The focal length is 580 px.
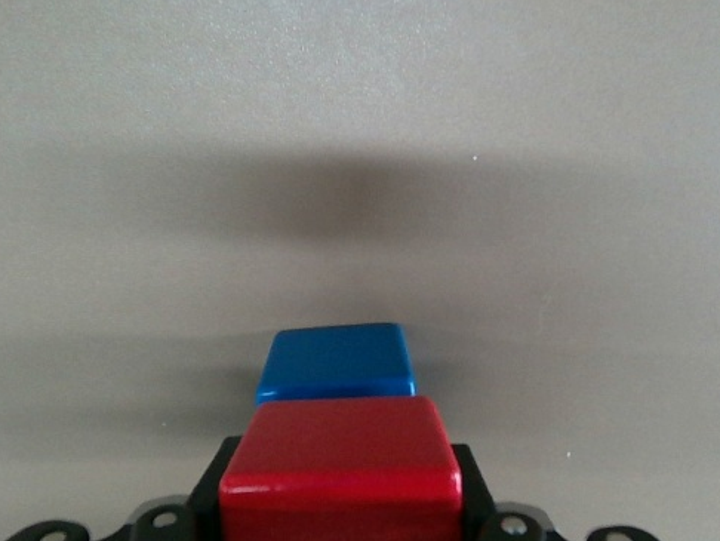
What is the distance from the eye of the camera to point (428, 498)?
122mm

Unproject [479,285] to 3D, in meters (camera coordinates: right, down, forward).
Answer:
(0.046, 0.006, 0.219)

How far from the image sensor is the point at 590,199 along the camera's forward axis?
210mm

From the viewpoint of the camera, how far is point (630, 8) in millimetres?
192

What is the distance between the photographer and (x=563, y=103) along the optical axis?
0.200 m

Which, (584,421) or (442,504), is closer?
(442,504)

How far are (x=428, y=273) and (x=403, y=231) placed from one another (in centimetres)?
1.9

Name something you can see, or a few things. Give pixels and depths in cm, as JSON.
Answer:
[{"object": "blue cube", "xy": [337, 362], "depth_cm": 19.1}, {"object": "red block", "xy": [340, 509], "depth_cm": 12.3}]

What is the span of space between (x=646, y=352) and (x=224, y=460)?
17.3 cm

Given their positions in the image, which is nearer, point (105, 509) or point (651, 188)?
point (651, 188)

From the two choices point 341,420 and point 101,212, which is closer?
point 341,420

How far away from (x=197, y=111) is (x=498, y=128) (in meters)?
0.106

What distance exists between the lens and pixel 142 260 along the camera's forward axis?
0.702 feet

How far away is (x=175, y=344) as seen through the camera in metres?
0.223

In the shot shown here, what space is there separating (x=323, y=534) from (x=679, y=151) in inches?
7.14

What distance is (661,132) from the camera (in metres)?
0.204

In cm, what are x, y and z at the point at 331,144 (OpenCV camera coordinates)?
(-1.0, -4.5, 20.3)

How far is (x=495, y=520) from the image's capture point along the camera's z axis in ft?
0.375
